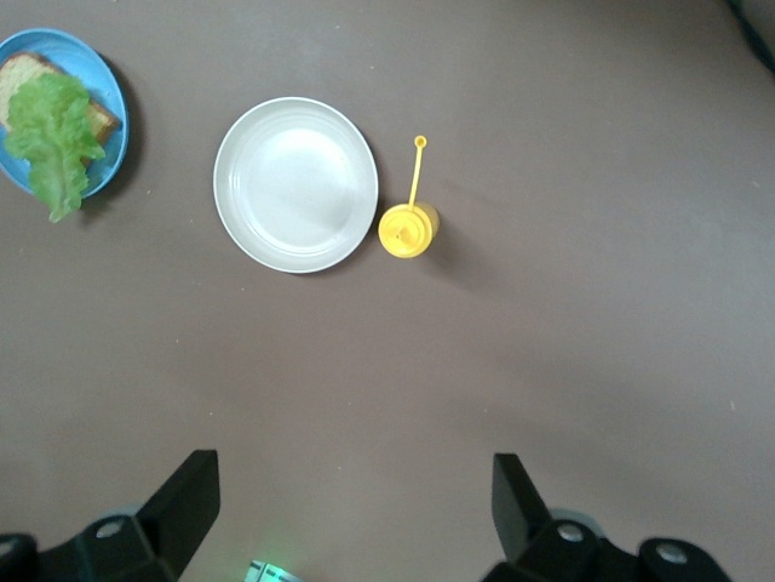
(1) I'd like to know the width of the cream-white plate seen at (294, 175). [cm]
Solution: 19.6 centimetres
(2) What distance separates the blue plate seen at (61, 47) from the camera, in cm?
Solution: 55.6 centimetres
